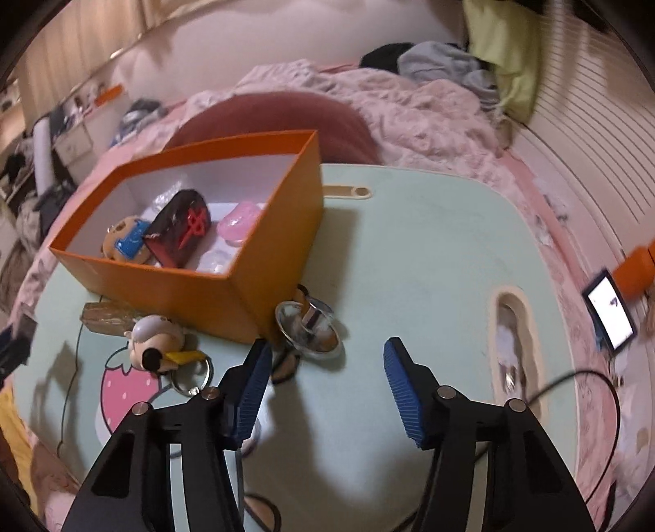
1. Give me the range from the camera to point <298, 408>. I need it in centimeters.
11.4 cm
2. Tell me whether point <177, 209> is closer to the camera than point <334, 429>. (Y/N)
N
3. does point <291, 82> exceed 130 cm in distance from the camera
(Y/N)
N
